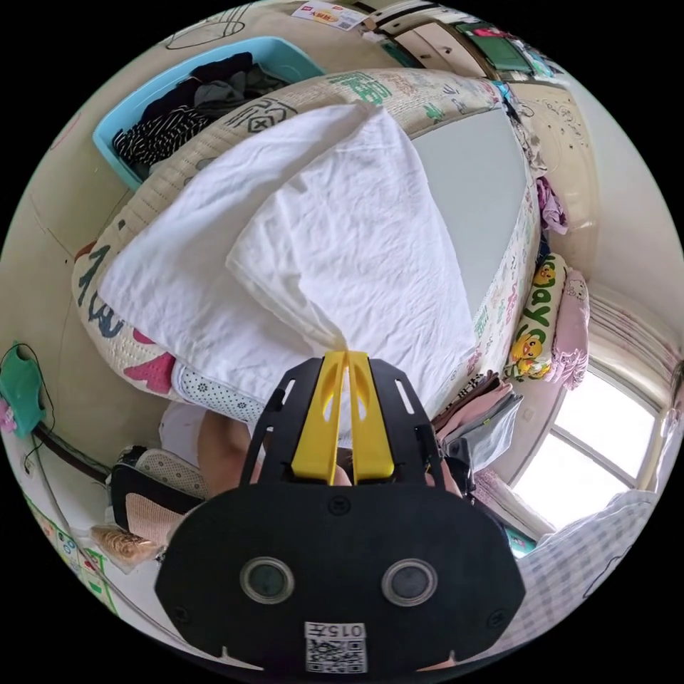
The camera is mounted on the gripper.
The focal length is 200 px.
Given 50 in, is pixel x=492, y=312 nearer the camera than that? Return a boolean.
True
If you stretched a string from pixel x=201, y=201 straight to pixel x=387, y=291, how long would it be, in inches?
About 9.7 in
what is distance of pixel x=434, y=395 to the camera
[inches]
About 21.8 in
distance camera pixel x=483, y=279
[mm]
About 470 mm
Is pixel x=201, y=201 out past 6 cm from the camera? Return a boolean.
True
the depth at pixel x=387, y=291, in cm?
About 27.5 cm
